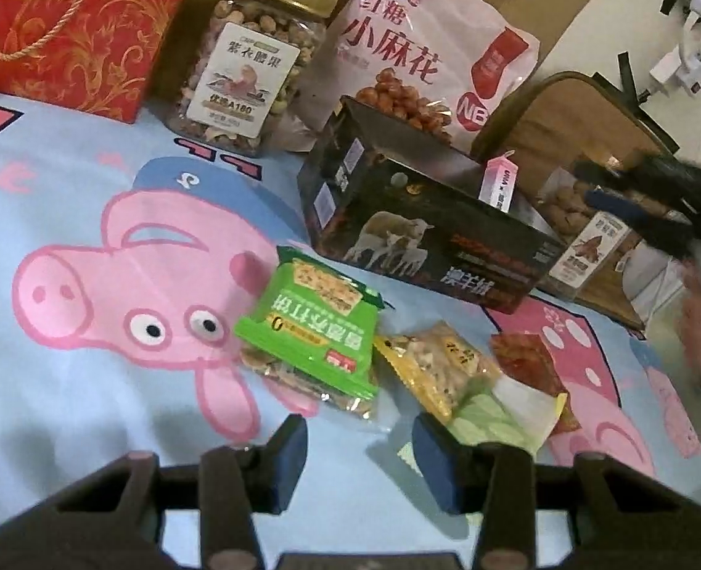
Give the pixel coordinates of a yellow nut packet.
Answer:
(436, 366)

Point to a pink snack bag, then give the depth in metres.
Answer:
[418, 36], 0.376 metres

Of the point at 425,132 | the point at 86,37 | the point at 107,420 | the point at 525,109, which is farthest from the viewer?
the point at 525,109

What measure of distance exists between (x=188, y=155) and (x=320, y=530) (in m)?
0.28

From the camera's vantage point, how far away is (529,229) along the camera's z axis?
0.33 meters

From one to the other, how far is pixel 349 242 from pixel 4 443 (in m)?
0.24

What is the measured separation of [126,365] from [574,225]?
16.84 inches

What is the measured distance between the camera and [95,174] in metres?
0.25

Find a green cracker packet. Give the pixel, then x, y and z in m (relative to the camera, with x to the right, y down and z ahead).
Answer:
(310, 326), at (-0.019, 0.019, 0.217)

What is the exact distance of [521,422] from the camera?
24.0cm

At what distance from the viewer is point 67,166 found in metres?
0.24

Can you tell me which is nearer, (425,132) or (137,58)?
(137,58)

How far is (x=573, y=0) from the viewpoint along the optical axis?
0.41 metres

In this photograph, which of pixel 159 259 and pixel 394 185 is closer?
pixel 159 259

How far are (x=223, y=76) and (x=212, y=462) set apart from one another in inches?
12.35

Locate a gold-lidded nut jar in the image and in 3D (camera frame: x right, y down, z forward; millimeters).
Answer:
(258,60), at (-71, -172, 316)

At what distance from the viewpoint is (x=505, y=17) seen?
42.4 cm

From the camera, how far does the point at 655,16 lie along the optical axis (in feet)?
1.38

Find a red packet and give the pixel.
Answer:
[532, 369]

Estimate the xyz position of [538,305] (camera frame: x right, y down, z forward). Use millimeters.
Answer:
(195, 19, 449)

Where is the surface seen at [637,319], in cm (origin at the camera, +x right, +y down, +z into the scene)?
(44.9, 4.8, 61.8)

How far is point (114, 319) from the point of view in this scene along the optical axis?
190 mm

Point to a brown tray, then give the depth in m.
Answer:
[572, 110], 0.498 m
